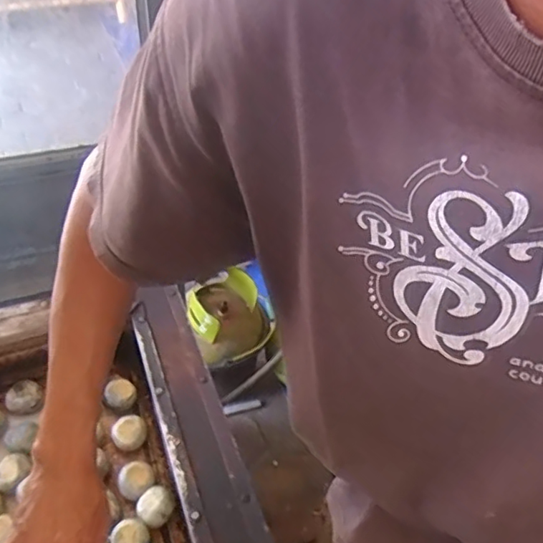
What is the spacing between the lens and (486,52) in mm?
197

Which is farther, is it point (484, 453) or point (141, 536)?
point (141, 536)

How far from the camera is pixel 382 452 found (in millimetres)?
363

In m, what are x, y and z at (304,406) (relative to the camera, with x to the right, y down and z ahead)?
(0.022, 0.090, 0.377)

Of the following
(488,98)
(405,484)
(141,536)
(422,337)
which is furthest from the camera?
(141,536)

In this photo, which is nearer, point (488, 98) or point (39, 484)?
point (488, 98)

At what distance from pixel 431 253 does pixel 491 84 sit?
3.12 inches

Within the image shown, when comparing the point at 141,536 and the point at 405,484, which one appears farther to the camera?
the point at 141,536

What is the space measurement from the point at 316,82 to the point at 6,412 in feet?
2.000

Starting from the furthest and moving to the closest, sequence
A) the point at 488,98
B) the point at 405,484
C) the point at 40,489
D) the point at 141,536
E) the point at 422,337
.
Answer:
the point at 141,536, the point at 40,489, the point at 405,484, the point at 422,337, the point at 488,98

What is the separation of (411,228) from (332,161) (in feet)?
0.152

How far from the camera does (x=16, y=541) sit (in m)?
0.482

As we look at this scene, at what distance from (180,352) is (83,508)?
0.755 feet

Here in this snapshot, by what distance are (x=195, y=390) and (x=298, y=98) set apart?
458 millimetres

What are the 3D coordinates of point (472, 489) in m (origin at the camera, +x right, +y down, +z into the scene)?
(0.117, 0.127, 0.329)

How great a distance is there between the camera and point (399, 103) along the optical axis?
0.231 m

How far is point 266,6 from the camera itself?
0.757ft

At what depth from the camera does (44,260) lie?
1035 millimetres

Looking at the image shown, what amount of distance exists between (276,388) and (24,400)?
108.0 centimetres

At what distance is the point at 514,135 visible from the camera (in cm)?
20.8

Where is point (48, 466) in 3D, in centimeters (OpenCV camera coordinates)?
(-18.7, 16.4, 47.4)

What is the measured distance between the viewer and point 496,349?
0.936 ft

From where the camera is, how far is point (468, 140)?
22.2 centimetres
